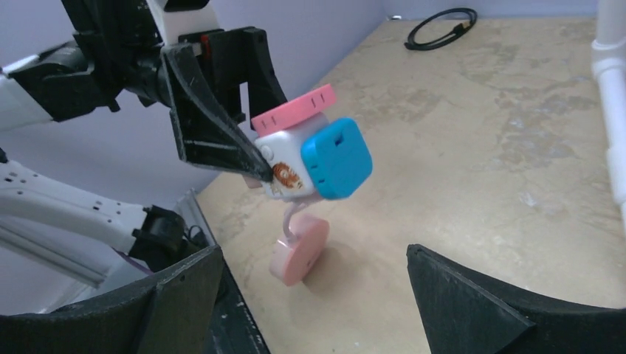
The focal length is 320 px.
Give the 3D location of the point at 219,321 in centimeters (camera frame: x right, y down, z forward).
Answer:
(-15.5, 21.7, 49.5)

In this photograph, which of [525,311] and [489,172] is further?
[489,172]

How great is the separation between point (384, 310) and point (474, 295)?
0.321m

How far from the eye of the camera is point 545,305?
0.066 m

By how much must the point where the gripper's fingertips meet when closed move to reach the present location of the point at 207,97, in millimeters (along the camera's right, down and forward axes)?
(-85, -91, 99)

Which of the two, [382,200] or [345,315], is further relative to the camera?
[382,200]

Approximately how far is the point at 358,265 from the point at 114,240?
1.178 feet

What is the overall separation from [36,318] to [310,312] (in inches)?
16.10

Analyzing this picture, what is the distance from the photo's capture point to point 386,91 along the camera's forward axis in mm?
659

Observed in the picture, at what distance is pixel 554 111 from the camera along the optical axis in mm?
425

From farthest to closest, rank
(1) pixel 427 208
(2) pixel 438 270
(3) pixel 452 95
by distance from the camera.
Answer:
1. (3) pixel 452 95
2. (1) pixel 427 208
3. (2) pixel 438 270

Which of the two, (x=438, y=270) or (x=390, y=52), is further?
(x=390, y=52)

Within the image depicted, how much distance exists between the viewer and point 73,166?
674 mm

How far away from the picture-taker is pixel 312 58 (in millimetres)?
847

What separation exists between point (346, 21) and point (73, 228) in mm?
771

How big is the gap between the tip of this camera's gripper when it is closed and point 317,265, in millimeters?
338

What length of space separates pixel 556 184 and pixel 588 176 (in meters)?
0.031

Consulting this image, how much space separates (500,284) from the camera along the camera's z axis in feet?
0.290

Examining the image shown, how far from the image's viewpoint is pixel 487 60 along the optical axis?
0.559 metres

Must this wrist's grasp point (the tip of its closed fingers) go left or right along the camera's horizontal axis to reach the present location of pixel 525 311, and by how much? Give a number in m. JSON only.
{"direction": "right", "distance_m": 0.044}

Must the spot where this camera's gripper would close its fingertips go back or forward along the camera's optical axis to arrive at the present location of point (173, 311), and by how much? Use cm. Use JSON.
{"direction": "back", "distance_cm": 5.2}

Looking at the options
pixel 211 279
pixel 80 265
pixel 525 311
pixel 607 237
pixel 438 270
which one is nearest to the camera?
pixel 525 311

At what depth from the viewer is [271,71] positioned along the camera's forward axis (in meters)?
0.306

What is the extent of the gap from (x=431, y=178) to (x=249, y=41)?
30.9cm

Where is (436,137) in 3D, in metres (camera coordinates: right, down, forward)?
(0.186, -0.070, 0.506)

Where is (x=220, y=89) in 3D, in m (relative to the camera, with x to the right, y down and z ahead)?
(-0.086, -0.080, 0.278)

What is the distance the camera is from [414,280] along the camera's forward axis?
5.28 inches
